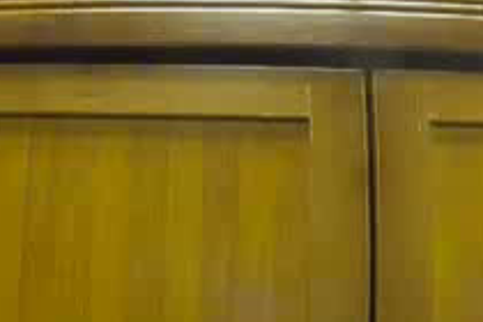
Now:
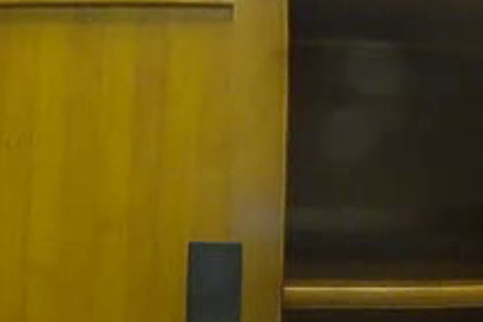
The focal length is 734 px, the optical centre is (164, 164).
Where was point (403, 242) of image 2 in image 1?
out of view
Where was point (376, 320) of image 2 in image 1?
out of view
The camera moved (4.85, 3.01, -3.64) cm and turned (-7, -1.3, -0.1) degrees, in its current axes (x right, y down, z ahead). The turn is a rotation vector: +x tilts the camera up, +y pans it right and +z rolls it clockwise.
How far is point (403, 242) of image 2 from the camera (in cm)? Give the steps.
In image 1: out of view, so can't triangulate
Depth by eye: about 75.7 cm
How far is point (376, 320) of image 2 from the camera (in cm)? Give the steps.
In image 1: out of view, so can't triangulate
Depth by eye: about 74.8 cm
